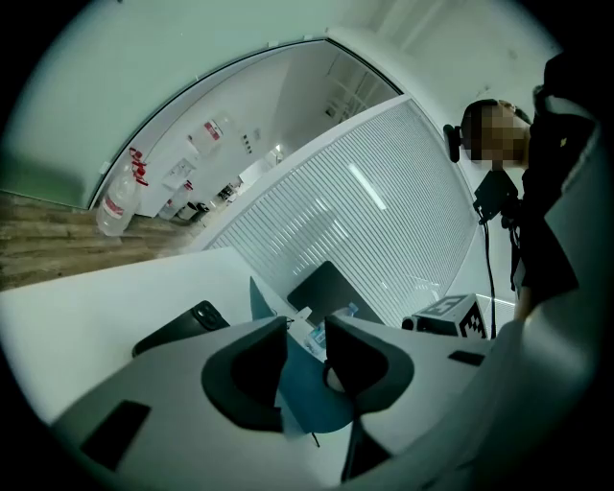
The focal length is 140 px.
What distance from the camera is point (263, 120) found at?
159.8 centimetres

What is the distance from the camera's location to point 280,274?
0.591m

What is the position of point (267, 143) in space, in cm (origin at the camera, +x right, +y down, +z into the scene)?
(-66.4, -174.4, 221.0)

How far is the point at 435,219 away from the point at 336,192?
0.699m

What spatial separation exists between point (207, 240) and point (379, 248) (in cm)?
76.9

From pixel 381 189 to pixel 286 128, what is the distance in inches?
97.77

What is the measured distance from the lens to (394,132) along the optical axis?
0.681m

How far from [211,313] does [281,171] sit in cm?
54.9

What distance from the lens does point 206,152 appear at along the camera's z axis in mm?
1143

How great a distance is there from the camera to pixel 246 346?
0.062 meters

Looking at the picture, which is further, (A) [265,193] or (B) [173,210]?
(B) [173,210]

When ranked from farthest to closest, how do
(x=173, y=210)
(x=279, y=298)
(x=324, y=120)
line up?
(x=324, y=120) → (x=173, y=210) → (x=279, y=298)

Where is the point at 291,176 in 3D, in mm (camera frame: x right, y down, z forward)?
(-60, -285, 595)

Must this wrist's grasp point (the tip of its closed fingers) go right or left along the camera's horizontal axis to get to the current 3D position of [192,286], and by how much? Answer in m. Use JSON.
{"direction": "left", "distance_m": 0.203}

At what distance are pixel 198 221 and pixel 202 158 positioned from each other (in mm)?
1307

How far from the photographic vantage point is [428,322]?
12.8 cm

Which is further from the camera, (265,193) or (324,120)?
(324,120)

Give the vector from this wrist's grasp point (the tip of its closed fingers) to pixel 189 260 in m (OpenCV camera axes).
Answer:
(-0.245, -0.016, 0.140)

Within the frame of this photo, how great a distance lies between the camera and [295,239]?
0.601 meters

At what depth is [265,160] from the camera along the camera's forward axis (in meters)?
2.724

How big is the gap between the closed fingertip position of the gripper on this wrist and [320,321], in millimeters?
546

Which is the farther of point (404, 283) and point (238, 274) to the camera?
point (404, 283)

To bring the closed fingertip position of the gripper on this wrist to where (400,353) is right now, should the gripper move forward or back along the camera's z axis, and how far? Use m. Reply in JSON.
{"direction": "back", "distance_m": 0.064}

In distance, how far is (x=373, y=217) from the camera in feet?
2.154

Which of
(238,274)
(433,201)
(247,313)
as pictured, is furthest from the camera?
(433,201)

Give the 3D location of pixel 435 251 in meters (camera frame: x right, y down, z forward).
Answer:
(0.823, 0.059, 0.735)

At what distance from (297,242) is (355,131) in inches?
26.09
